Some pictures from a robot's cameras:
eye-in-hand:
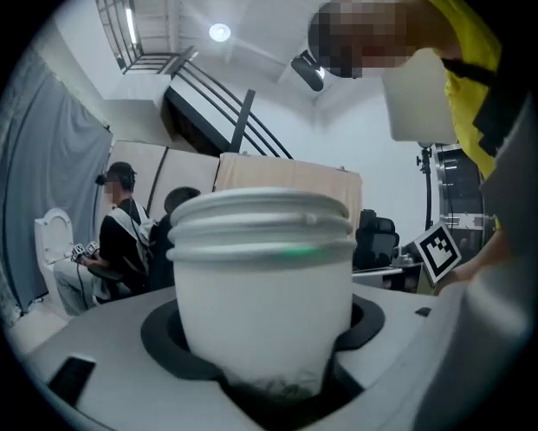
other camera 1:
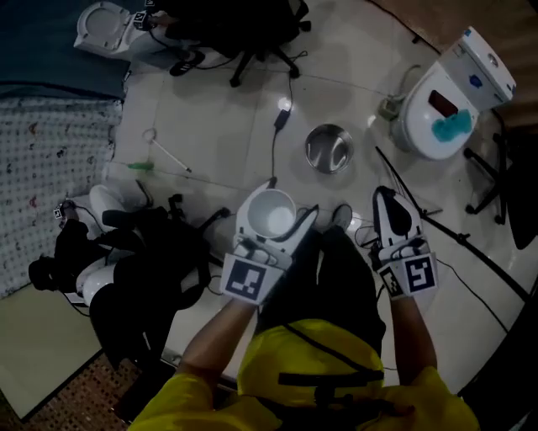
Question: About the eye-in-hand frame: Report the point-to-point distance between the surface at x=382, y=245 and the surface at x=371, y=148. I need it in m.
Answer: Roughly 1.89 m.

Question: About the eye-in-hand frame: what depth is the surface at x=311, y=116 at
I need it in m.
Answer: Estimated at 3.76 m.

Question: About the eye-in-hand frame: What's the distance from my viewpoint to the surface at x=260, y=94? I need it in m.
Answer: I'd say 3.04 m.

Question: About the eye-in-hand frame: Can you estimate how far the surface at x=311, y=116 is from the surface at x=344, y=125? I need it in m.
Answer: Looks like 1.77 m.

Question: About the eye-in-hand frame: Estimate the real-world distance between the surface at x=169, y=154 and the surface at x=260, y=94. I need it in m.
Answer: I get 3.43 m.

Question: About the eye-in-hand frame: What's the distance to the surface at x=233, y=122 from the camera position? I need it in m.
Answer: 1.72 m or so.

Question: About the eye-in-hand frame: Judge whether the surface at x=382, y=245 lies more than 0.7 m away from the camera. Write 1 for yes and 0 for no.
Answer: 1

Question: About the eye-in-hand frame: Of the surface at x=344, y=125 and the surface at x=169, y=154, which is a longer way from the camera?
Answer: The more distant is the surface at x=344, y=125.

